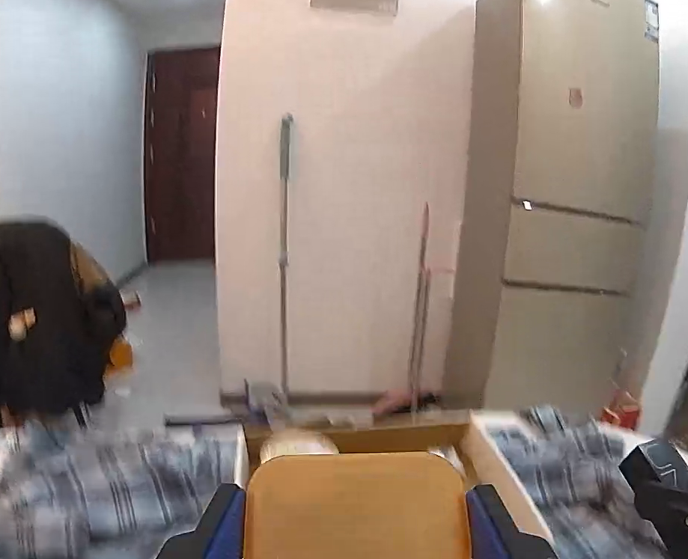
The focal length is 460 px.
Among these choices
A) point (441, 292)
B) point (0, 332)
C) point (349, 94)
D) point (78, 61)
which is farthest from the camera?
point (78, 61)

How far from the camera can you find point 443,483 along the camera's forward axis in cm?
10.5

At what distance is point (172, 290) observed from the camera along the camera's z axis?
353.6cm

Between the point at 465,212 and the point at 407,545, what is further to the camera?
the point at 465,212

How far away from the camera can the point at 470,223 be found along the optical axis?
166.1 cm

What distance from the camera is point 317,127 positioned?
1656 mm

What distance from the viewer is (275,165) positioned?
5.504 feet

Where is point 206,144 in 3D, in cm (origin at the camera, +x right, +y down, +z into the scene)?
(-126.4, -131.0, 407.4)

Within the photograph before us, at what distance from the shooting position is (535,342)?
55.06 inches

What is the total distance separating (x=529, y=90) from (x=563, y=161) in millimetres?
235

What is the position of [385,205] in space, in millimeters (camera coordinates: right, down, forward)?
(153, -284, 1734)

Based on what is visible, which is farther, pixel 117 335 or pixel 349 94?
pixel 349 94

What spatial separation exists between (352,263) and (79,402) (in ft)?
3.716

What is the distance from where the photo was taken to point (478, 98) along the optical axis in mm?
1568

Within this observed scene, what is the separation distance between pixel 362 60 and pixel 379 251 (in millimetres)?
750

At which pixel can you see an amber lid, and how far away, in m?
(354, 527), 0.097 m

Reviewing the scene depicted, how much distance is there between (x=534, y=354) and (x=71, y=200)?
292.5 cm

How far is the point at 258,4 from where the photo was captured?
1521 millimetres
